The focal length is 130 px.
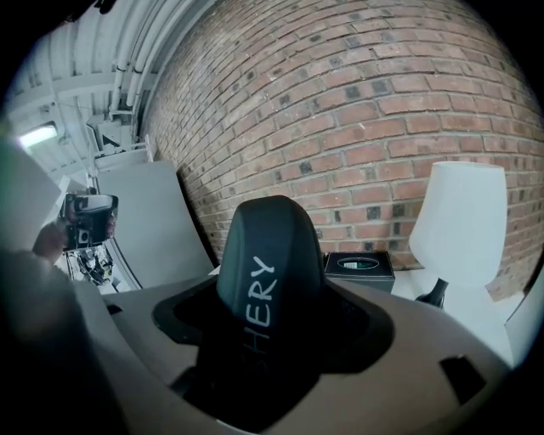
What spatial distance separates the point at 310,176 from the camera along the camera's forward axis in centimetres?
40.1

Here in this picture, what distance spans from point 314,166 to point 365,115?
211 mm

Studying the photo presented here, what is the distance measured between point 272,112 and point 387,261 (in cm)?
60.5

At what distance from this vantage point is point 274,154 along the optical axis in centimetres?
43.2

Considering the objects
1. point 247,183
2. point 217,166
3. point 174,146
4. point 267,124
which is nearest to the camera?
point 267,124

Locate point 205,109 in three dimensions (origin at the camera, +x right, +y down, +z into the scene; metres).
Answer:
(-0.350, -0.546, 0.509)

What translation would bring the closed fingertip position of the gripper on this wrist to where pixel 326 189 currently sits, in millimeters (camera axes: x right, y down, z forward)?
(179, -133, 280)

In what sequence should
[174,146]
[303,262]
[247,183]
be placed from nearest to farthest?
[303,262] < [247,183] < [174,146]

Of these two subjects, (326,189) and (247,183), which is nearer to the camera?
(326,189)

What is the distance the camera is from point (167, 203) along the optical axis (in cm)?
68.5

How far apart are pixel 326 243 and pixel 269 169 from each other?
34.9cm

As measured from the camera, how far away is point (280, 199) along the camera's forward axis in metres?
0.108

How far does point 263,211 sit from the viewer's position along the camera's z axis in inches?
4.05

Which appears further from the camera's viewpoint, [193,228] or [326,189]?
[193,228]

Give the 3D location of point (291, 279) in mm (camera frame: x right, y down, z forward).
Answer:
(12, 42, 78)

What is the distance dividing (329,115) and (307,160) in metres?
0.153

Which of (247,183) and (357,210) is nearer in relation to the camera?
(357,210)

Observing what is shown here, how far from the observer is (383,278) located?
25.4 cm

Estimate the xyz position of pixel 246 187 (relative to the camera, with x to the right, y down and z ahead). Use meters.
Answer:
(-0.113, -0.118, 0.551)

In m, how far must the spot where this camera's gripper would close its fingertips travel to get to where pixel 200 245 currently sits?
0.919

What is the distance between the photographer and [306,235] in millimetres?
96

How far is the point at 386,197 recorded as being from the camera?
30.0cm

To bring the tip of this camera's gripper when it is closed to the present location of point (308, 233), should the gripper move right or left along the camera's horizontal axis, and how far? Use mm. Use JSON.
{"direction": "right", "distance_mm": 36}

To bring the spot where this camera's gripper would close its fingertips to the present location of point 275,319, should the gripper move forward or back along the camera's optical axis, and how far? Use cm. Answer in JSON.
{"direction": "back", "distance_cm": 3.8}

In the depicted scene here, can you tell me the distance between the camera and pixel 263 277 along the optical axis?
2.94 inches

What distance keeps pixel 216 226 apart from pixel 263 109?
70.7cm

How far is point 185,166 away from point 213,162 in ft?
1.150
